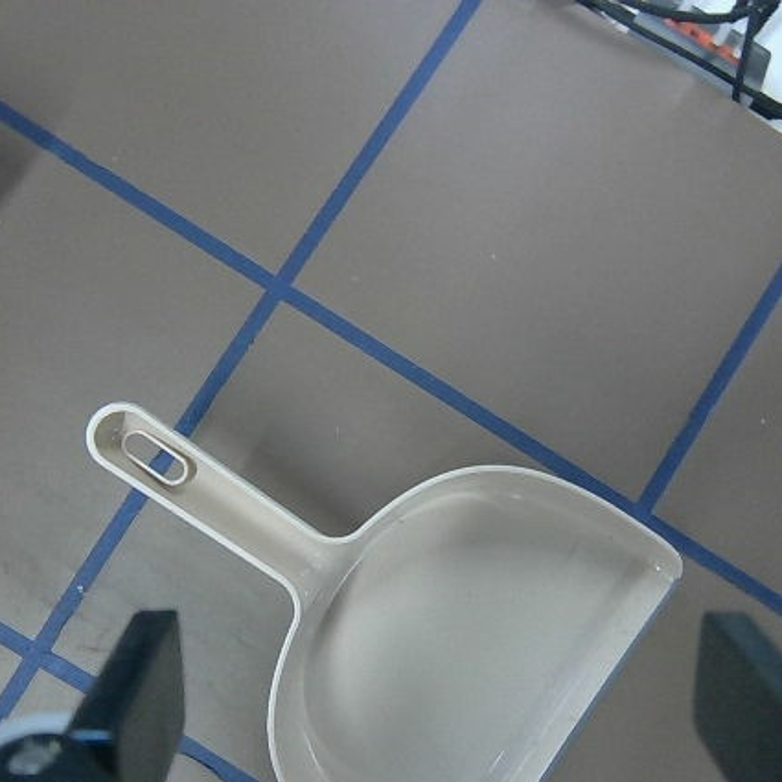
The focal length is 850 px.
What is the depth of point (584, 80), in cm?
51.8
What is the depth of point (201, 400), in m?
0.47
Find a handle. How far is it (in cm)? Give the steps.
Pixel: (127, 440)
Opposite edges: (94, 414), (313, 573)
Apparent span = sqrt((313 - 94)^2 + (573 - 414)^2) = 271 px
Real span ≈ 14.5 cm
Distance = focal length * real span / apparent span = 850 * 14.5 / 271 = 45.5 cm
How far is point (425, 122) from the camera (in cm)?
50.8
